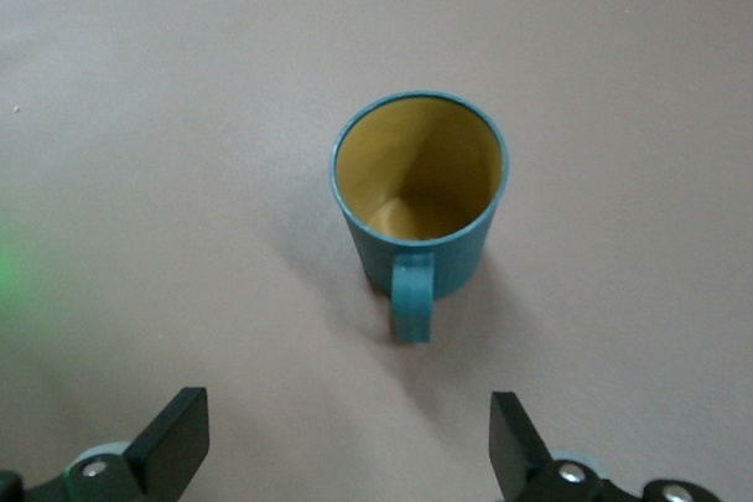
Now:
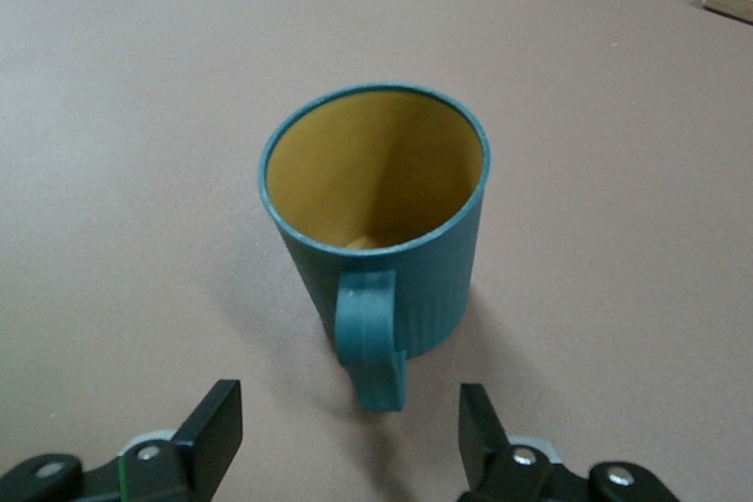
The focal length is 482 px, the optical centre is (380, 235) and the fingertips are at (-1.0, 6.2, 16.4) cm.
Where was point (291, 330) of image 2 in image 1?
[339, 275]
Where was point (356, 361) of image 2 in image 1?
[404, 317]
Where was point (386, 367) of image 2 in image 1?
[425, 321]
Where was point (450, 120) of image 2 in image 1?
[476, 125]
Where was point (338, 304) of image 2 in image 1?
[394, 277]
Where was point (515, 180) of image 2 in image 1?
[526, 149]
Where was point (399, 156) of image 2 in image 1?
[432, 142]
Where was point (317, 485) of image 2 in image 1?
[365, 391]
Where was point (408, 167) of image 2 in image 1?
[438, 150]
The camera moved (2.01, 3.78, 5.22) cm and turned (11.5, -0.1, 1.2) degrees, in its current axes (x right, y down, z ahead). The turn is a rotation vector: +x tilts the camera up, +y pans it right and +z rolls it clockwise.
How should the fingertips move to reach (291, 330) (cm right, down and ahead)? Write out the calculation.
Same point in image 1: (339, 275)
Lens distortion: small
With the camera's turn undone = (339, 275) rotated by (-11.5, 0.1, -1.2) degrees = (340, 376)
Shift in x = 340 - 291 = 49 px
Pixels from centre = 340 - 380 = -40 px
Depth = (focal length * move right - pixels from centre * move ahead) / shift = (482 * 2.01 - (-40) * 5.22) / 49 = (968.82 - (-208.8)) / 49 = 1177.62 / 49 = 24.0 cm
Right of the camera = (x - centre x) * depth / focal length = (291 - 380) * 24.0 / 482 = -4.4 cm
Down from the camera = (y - centre y) * depth / focal length = (330 - 235) * 24.0 / 482 = 4.7 cm
Offset = (right, down, depth) - fingertips = (-4.4, 4.7, 24.0) - (-1.0, 6.2, 16.4) = (-3.4, -1.5, 7.6) cm
Between the fingers? no
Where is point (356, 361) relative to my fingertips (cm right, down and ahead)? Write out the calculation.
Same point in image 1: (404, 317)
Lens distortion: small
With the camera's turn undone = (404, 317) rotated by (-11.5, 0.1, -1.2) degrees = (409, 421)
Shift in y = 421 - 361 = 60 px
Pixels from centre = 421 - 235 = 186 px
Depth = (focal length * move down - pixels from centre * move ahead) / shift = (482 * 3.78 - 186 * 5.22) / 60 = (1821.96 - 970.92) / 60 = 851.04 / 60 = 14.2 cm
Right of the camera = (x - centre x) * depth / focal length = (356 - 380) * 14.2 / 482 = -0.7 cm
Down from the camera = (y - centre y) * depth / focal length = (361 - 235) * 14.2 / 482 = 3.7 cm
Offset = (right, down, depth) - fingertips = (-0.7, 3.7, 14.2) - (-1.0, 6.2, 16.4) = (0.3, -2.5, -2.2) cm
Between the fingers? no
